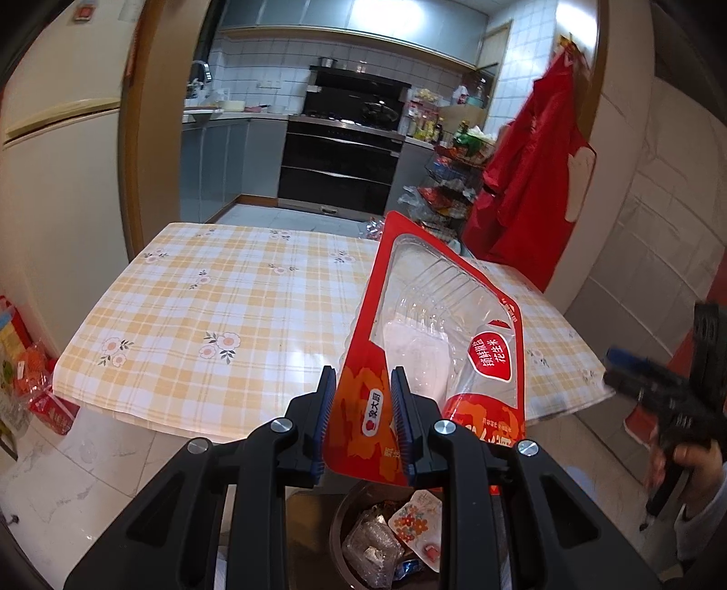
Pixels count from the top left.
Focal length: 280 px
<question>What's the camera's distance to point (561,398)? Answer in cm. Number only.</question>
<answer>43.7</answer>
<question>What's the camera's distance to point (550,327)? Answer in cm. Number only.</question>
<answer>65.0</answer>
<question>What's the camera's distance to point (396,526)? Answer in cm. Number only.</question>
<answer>39.7</answer>
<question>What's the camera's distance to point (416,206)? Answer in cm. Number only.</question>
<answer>169.4</answer>
